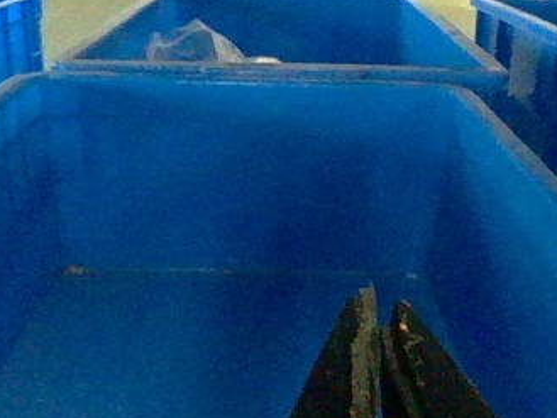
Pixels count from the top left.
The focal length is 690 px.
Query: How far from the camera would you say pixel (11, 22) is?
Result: 84.8 centimeters
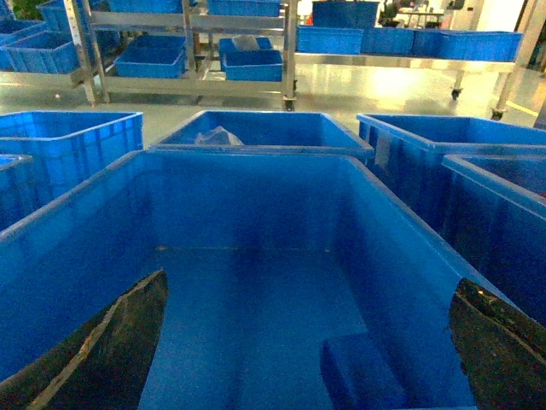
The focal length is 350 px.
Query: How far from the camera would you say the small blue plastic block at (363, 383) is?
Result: 27.8 centimeters
